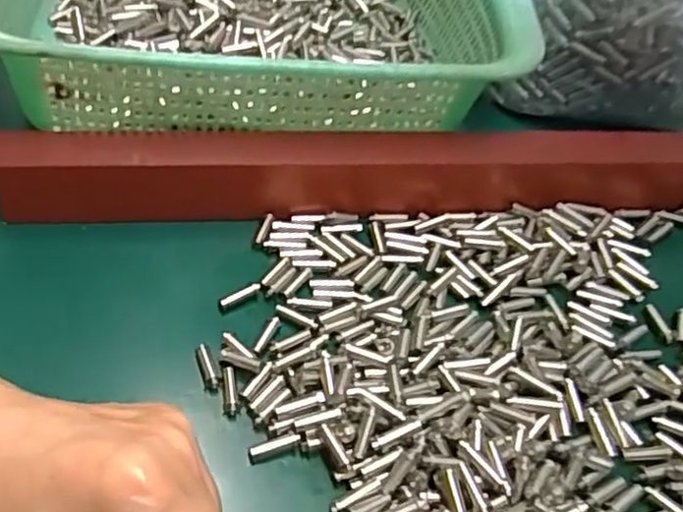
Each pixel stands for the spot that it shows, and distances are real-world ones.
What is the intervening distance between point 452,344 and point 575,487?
73 millimetres

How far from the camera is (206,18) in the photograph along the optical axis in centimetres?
38.8

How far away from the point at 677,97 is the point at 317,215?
0.224 metres

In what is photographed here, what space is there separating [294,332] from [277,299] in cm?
2.0

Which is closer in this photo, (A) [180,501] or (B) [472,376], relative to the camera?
(A) [180,501]

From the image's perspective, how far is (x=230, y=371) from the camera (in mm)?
282

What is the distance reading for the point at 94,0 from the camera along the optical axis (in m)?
0.431

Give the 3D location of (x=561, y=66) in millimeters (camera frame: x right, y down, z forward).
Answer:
(122, -107, 416)

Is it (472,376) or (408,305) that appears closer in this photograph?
(472,376)

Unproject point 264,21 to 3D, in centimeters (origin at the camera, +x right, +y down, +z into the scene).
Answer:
(-4.6, -13.5, 39.7)

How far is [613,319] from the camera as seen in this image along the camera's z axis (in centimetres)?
34.3

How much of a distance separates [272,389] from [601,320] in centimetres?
16.4

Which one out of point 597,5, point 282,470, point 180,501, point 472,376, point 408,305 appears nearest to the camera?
point 180,501

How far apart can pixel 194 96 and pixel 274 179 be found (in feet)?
0.190

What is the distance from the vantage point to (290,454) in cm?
26.8

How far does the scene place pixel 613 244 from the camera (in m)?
0.379

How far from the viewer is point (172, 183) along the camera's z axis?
0.322 m

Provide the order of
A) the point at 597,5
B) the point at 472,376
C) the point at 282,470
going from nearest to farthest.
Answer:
the point at 282,470 → the point at 472,376 → the point at 597,5

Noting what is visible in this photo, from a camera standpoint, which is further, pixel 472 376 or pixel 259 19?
pixel 259 19

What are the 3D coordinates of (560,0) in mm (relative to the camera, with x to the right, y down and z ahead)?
(118, -141, 406)

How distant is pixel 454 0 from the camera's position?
1.474ft

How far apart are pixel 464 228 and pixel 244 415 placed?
15.9 cm

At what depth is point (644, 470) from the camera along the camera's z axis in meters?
0.290
